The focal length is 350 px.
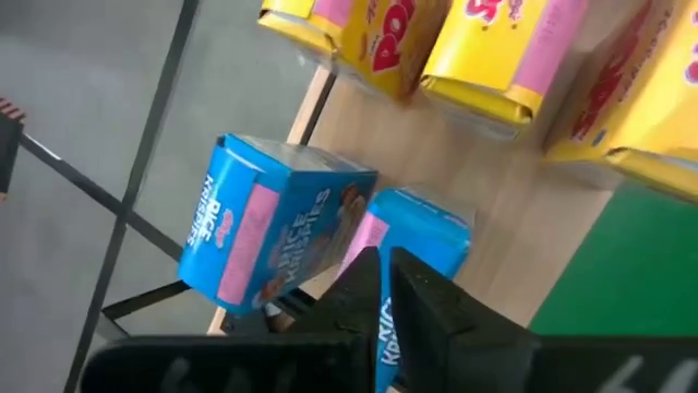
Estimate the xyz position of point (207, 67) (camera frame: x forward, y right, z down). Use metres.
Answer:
(1.363, -0.560, -0.514)

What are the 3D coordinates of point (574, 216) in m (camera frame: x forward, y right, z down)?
(0.213, 0.135, 0.010)

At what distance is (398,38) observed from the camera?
177 mm

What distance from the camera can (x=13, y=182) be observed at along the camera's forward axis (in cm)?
184.1

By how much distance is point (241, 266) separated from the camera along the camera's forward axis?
14.9cm

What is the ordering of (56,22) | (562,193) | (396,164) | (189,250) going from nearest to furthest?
(189,250), (562,193), (396,164), (56,22)

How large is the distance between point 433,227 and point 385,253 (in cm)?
2.0

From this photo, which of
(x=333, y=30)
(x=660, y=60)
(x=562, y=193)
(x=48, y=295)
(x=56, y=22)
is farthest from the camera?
(x=48, y=295)

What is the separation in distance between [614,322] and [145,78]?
172.7 cm

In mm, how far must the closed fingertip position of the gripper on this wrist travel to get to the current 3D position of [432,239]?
21

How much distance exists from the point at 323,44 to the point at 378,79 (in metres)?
0.052

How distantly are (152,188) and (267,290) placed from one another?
1577 mm

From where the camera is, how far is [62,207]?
5.673 ft

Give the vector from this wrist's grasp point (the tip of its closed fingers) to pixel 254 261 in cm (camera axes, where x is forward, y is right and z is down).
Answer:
(4.0, -5.1, 0.7)

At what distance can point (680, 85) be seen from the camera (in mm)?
96

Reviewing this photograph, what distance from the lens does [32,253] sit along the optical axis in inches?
72.60

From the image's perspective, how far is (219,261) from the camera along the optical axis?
0.493 ft

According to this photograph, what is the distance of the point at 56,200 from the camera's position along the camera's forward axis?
68.50 inches

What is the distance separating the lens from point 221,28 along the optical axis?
132.8 cm

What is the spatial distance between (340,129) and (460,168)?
0.294ft

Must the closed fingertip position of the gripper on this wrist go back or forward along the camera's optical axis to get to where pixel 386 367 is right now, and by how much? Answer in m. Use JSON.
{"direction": "forward", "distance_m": 0.020}

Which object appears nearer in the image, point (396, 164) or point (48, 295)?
point (396, 164)

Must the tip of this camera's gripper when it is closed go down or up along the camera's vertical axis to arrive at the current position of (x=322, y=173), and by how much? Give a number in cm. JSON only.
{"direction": "up", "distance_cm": 3.2}

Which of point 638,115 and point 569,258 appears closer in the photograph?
point 638,115

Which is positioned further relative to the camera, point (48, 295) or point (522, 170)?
point (48, 295)

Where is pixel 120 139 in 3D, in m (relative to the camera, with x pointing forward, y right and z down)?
(1.555, -1.028, -0.268)

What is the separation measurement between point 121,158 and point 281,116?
0.837m
